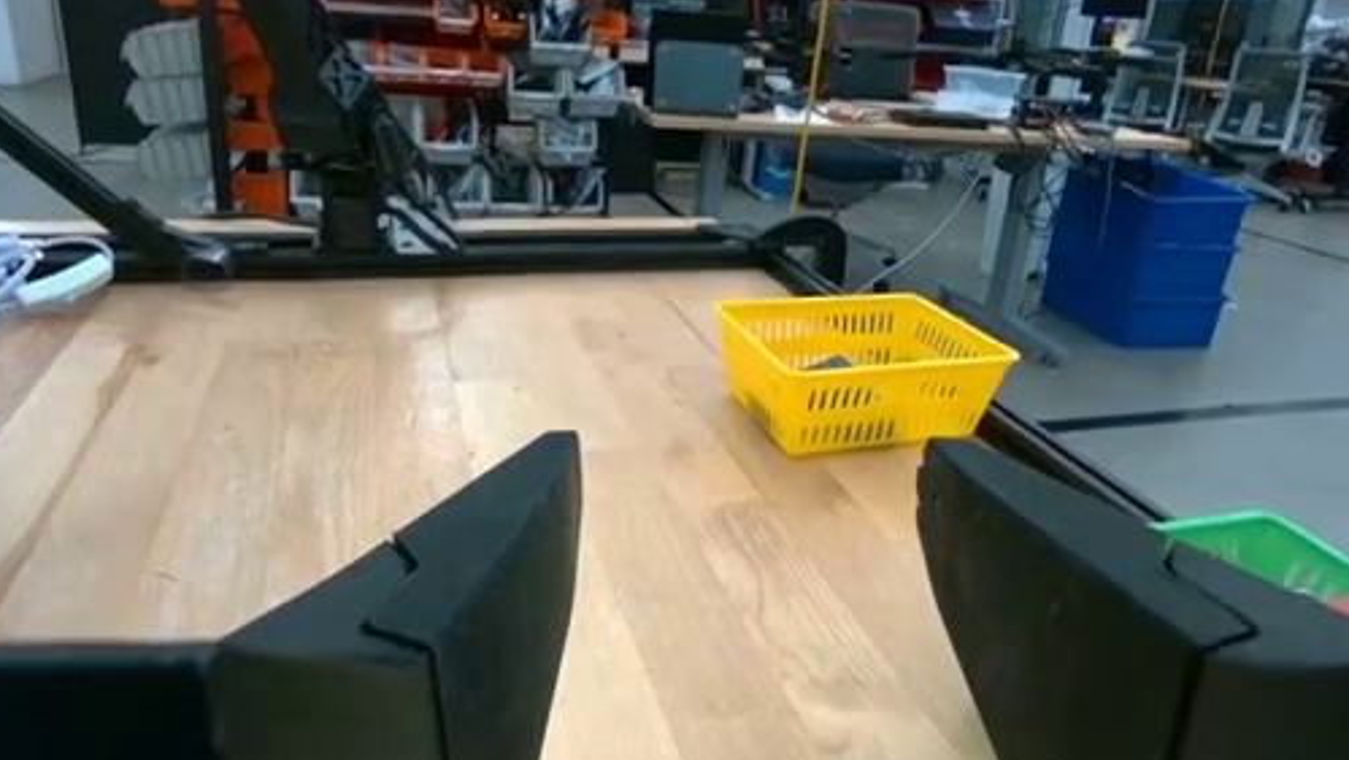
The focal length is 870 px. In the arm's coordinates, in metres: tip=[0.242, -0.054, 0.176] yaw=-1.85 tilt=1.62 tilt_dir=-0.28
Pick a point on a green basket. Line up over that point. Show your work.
Green basket: at (1307, 569)
Where the gripper would land: below the image
Offset right in the image ~ 0.246 m
Offset up in the image ~ 0.186 m
Image right, in the arm's axes = (cos(yaw), sin(yaw)) = (cos(-1.85), sin(-1.85)) = (-0.276, -0.961)
Image up, in the arm's axes = (-sin(yaw), cos(yaw)) = (0.961, -0.276)
Move = offset right * image right + offset up * image up = 0.246 * (-0.276, -0.961) + 0.186 * (0.961, -0.276) = (0.111, -0.288) m
Goal = tip + move = (0.242, -0.054) + (0.111, -0.288) = (0.353, -0.342) m
Length of the move = sqrt(0.111**2 + (-0.288)**2) = 0.309 m
Lined up already (within 0.02 m)? 0.309 >= 0.02, so no
